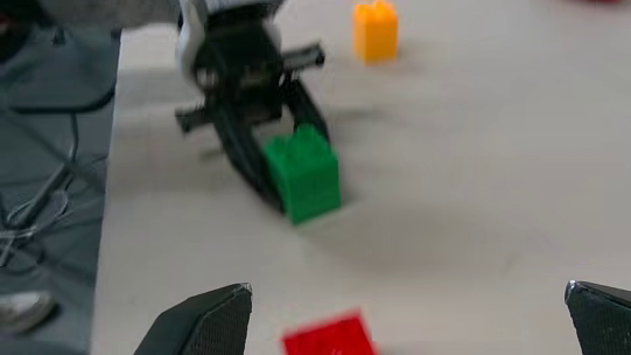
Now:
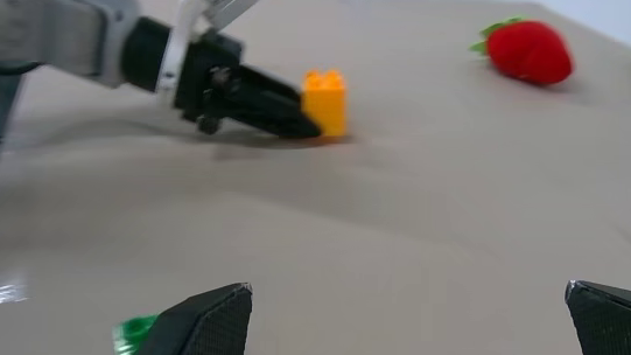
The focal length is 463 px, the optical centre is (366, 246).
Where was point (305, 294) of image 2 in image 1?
[381, 192]
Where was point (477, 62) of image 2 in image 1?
out of view
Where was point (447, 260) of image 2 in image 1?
[510, 163]
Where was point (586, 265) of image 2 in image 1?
out of view
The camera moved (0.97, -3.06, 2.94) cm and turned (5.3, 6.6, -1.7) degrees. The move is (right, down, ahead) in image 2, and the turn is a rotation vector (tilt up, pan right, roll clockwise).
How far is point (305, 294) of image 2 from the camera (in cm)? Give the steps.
Same point in image 1: (381, 192)
Lens distortion: small
Corrected for the turn = (381, 192) rotated by (-5.3, -6.6, 1.7) degrees = (329, 235)
Shift in y = 235 − 294 = -59 px
Pixels from centre = 235 − 246 = -11 px
Depth = (focal length × move down − pixels from centre × move ahead) / shift = (463 × (-3.06) − (-11) × 2.94) / (-59) = (-1416.78 − (-32.34)) / (-59) = -1384.44 / (-59) = 23.5 cm
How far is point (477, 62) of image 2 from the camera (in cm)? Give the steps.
Same point in image 1: out of view, so can't triangulate
Depth ≈ 53.9 cm
